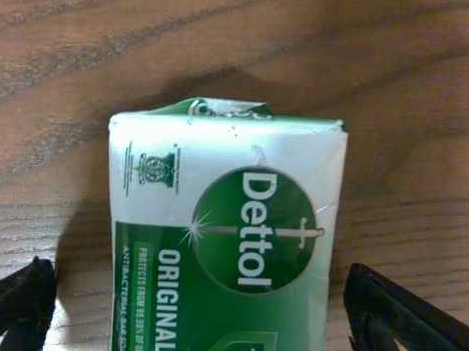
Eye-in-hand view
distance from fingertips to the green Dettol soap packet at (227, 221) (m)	0.036
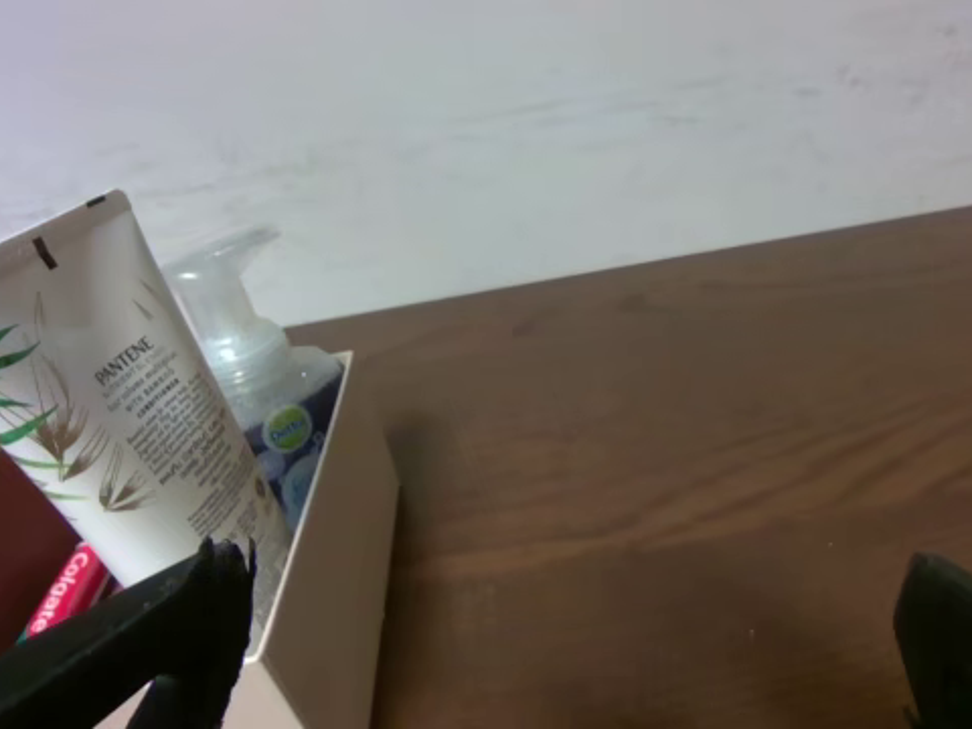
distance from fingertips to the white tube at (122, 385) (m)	0.160
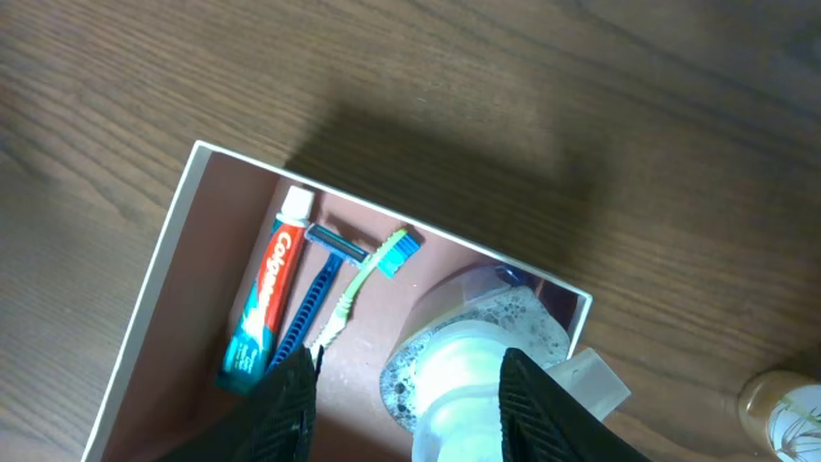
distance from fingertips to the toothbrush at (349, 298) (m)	0.178
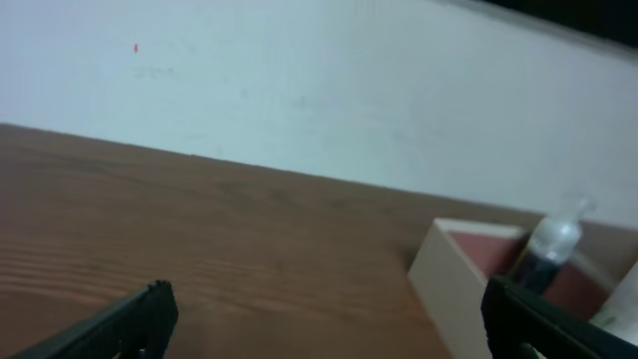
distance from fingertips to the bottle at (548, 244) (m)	0.394
